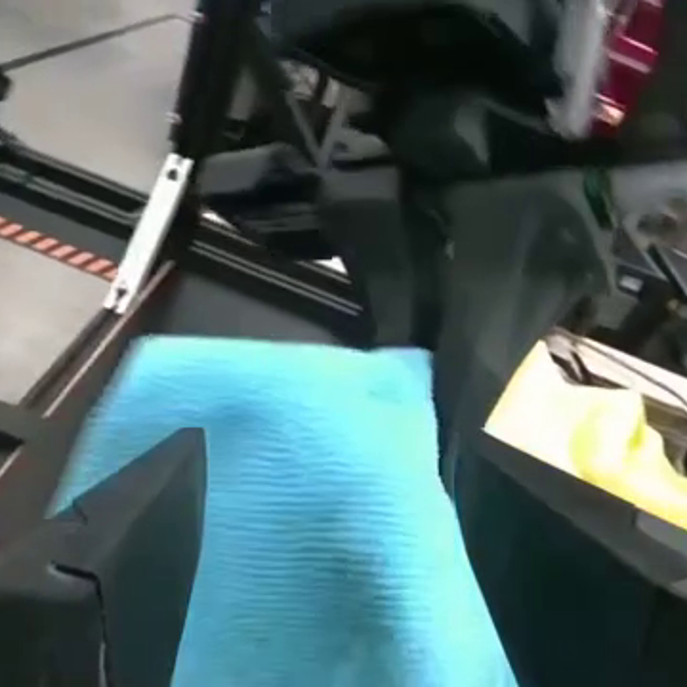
Input: The yellow cloth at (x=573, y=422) is on the left or the right of the end effector?
Options: left | right
Output: right
Input: Along the gripper's pointing direction, how far is the fingertip plane from the yellow cloth?
Options: 57 cm | 28 cm
Output: 28 cm
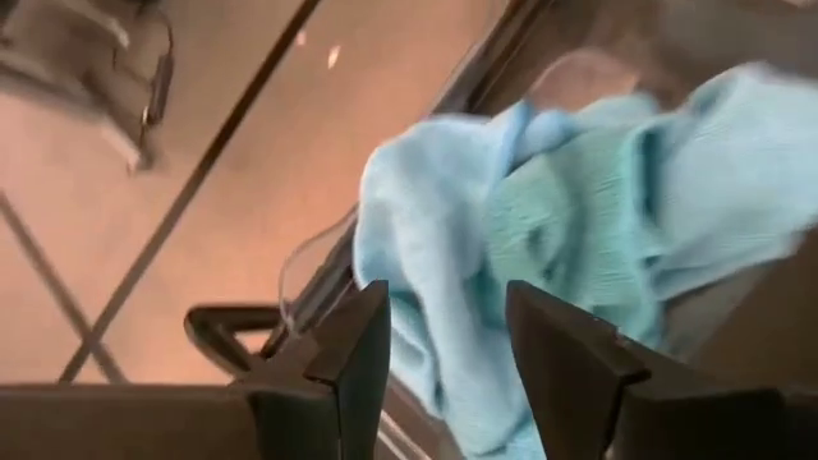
Input: The soft teal microfiber towel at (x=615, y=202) is on the left or the right of the end effector?
Options: left | right
Output: right
Input: Along the gripper's pointing direction, how far is the fingertip plane from the soft teal microfiber towel?
Options: 9 cm | 5 cm | 4 cm
Output: 5 cm
